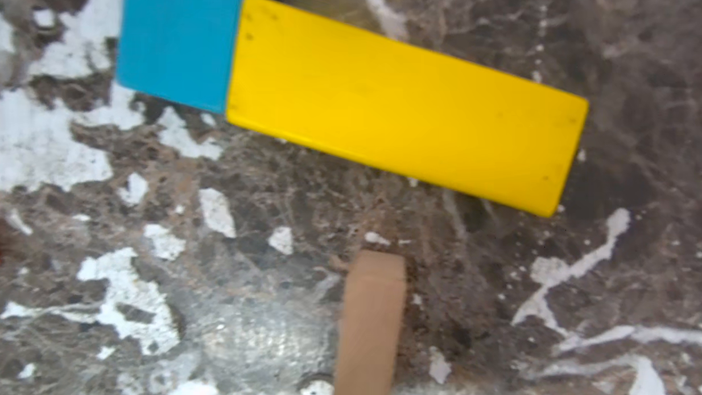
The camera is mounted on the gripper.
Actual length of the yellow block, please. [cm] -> I'd put the yellow block at 9.0 cm.
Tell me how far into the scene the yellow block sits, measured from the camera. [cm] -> Approximately 9.8 cm.
